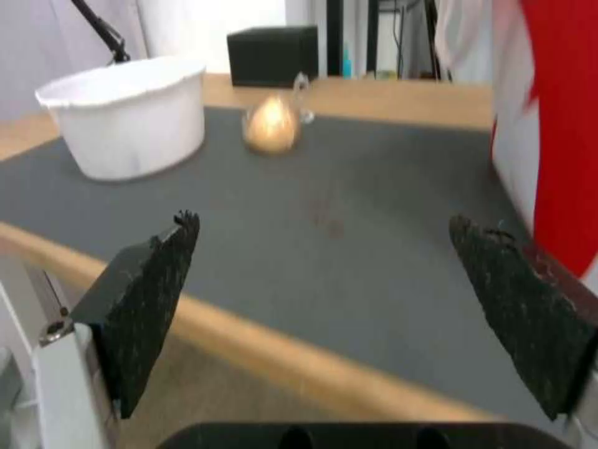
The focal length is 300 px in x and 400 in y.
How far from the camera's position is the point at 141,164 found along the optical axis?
41.5 centimetres

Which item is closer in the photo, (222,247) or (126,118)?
(222,247)

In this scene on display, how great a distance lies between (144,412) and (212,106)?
2.844 ft

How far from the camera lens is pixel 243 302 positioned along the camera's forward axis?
26.8cm

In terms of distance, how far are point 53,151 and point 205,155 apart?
1.048 feet

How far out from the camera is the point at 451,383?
200 millimetres

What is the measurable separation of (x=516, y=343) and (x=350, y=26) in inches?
55.05

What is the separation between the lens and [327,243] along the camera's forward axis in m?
0.313

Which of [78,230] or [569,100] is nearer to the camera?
[569,100]

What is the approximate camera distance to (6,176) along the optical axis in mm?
503

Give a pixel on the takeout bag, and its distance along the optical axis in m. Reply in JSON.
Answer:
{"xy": [554, 125], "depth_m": 0.191}

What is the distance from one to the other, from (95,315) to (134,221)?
34.0 centimetres

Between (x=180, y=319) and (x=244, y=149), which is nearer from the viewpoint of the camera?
(x=180, y=319)

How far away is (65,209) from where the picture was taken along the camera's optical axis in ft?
1.337

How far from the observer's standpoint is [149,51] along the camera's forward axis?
101.1 cm

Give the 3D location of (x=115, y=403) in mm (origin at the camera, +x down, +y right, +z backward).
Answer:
(33, -47, -76)

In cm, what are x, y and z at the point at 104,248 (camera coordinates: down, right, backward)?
(1.8, -22.2, -34.0)

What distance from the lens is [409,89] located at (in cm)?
67.9
